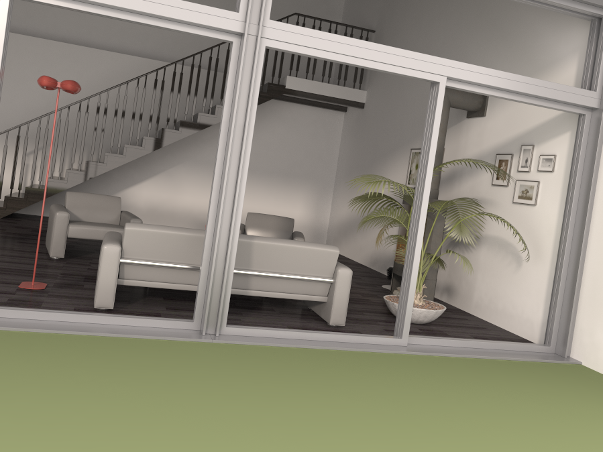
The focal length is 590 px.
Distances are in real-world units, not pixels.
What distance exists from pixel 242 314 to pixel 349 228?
565 centimetres

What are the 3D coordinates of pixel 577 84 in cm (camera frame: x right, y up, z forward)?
(261, 133, 557)

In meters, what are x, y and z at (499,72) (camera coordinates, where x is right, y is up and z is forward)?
(1.63, 1.27, 4.84)

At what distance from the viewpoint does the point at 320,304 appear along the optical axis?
5.45m

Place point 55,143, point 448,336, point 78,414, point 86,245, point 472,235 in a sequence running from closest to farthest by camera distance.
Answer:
point 78,414 < point 448,336 < point 472,235 < point 86,245 < point 55,143

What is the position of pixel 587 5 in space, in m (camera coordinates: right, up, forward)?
(2.45, 1.89, 5.01)

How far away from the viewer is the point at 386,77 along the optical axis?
9826 mm

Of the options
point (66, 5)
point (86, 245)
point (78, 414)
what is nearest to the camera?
point (78, 414)

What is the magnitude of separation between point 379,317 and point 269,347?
187 cm

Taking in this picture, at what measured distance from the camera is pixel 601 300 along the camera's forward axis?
507 cm

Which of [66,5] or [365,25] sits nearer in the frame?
[66,5]

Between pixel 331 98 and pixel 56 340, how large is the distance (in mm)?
7557

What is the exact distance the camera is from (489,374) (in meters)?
4.49

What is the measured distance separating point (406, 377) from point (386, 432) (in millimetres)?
1013

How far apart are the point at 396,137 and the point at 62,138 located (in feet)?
18.7

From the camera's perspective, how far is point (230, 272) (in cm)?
439

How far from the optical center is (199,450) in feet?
8.67

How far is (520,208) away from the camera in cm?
619

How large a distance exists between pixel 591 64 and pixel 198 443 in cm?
464

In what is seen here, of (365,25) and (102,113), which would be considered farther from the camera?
(365,25)

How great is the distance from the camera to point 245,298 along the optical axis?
590 centimetres

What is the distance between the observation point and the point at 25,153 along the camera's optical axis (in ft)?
30.0

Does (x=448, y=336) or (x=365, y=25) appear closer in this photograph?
(x=448, y=336)
